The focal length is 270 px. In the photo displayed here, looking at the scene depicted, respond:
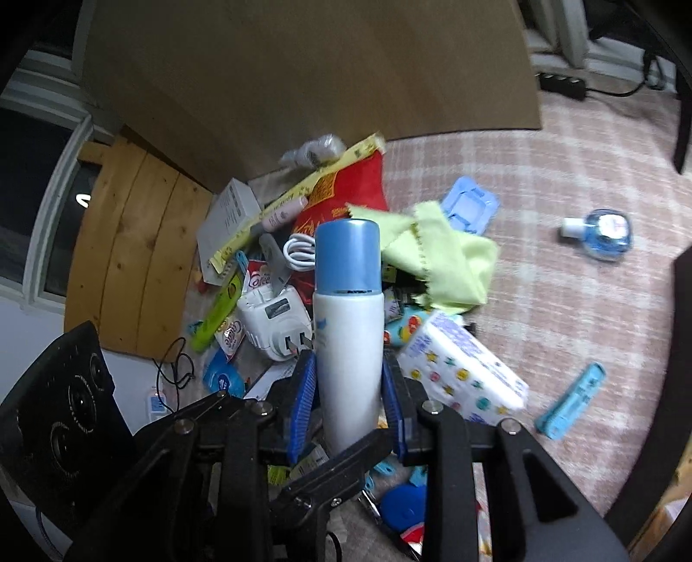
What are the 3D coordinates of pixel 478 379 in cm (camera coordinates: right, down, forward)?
(6.9, 4.7, 12.2)

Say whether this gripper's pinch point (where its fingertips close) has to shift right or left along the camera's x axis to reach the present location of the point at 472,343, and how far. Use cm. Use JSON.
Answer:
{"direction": "right", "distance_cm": 6.6}

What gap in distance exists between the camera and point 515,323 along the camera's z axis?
0.147 meters

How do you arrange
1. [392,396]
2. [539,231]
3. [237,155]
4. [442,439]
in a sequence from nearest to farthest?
[442,439] → [392,396] → [539,231] → [237,155]

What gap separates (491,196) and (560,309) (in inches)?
3.72

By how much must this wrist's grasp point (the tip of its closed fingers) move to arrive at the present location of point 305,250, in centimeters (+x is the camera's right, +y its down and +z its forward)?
(-3.0, -6.4, 6.2)

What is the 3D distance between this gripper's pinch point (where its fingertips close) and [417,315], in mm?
65

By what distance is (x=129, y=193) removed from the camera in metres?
0.358

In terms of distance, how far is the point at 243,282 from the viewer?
12.67 inches

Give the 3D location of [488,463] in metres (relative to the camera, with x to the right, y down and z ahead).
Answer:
(0.047, 0.057, 0.064)

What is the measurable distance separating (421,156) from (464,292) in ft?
0.449

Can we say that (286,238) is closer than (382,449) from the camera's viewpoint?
No

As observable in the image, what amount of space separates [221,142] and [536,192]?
0.384 metres

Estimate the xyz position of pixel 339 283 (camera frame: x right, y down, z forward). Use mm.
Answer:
(-2, -2, 107)

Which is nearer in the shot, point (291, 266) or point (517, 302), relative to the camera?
point (517, 302)

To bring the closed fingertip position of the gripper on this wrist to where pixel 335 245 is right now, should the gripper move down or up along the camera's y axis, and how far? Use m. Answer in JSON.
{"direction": "up", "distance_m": 0.053}

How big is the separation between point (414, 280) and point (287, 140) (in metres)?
0.234

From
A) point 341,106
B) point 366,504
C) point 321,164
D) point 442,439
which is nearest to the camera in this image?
point 442,439

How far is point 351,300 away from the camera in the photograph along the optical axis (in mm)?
106

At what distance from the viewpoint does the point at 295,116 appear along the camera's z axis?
0.786ft

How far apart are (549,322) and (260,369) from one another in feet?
0.914

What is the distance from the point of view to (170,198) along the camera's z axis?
417 millimetres

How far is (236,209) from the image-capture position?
322mm

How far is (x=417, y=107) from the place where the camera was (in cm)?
18.7

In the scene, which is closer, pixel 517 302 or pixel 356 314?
pixel 356 314

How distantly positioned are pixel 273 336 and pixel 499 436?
16.9 cm

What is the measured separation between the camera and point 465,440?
0.061m
